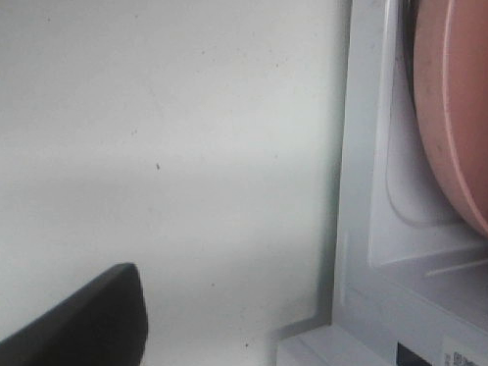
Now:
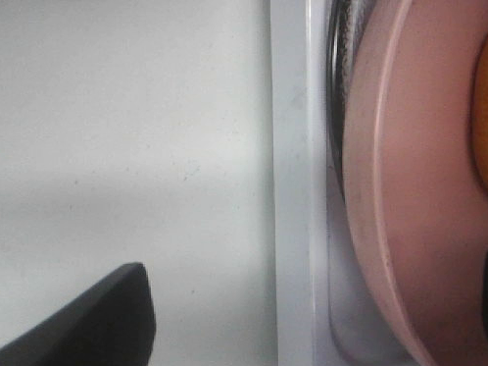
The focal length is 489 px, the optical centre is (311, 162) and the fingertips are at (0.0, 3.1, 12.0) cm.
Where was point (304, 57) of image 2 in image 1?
out of view
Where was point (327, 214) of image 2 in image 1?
[392, 95]
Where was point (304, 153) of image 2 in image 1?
[379, 43]
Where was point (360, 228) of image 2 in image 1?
[425, 87]
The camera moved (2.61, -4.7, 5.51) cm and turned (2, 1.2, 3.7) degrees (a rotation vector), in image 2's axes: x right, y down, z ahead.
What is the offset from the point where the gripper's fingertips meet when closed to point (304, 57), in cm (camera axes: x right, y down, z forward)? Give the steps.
In image 1: out of view, so can't triangulate
Depth ≈ 17.4 cm
Right of the camera = (x − centre x) × depth ÷ focal length = (304 − 311) × 17.4 ÷ 489 = -0.2 cm
Down from the camera = (y − centre y) × depth ÷ focal length = (57 − 162) × 17.4 ÷ 489 = -3.7 cm
From the fingertips = (right, down, depth) − fingertips = (-0.2, -3.7, 17.4) − (0.0, 3.1, 12.0) = (-0.2, -6.8, 5.4) cm
Between the fingers? no
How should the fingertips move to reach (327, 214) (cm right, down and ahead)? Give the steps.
In image 1: (392, 95)
Lens distortion: small
Corrected for the turn = (392, 95) rotated by (-2, -1.2, -3.7) degrees = (377, 108)
Disparity in y = 108 − 214 = -106 px
Pixels from centre = 108 − 162 = -54 px
Depth = (focal length × move down − pixels from centre × move ahead) ÷ disparity = (489 × (-4.7) − (-54) × 5.51) ÷ (-106) = (-2298.3 − (-297.54)) ÷ (-106) = -2000.76 ÷ (-106) = 18.9 cm
Right of the camera = (x − centre x) × depth ÷ focal length = (327 − 311) × 18.9 ÷ 489 = 0.6 cm
Down from the camera = (y − centre y) × depth ÷ focal length = (214 − 162) × 18.9 ÷ 489 = 2.0 cm
From the fingertips = (right, down, depth) − fingertips = (0.6, 2.0, 18.9) − (0.0, 3.1, 12.0) = (0.6, -1.1, 6.9) cm
Between the fingers? no
